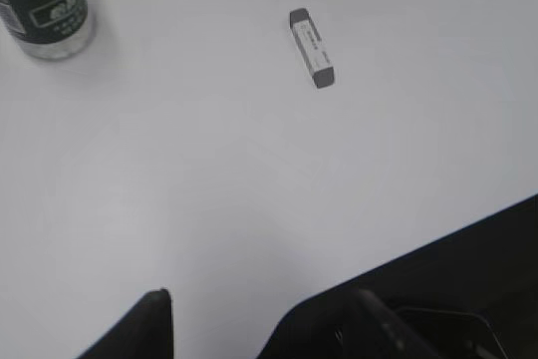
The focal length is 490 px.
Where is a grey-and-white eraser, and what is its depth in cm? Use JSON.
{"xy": [301, 23], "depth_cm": 38.5}
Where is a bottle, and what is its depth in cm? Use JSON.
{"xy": [42, 7], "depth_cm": 30.9}
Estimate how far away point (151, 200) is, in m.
0.345
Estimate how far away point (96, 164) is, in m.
0.349
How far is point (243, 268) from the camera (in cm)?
33.7
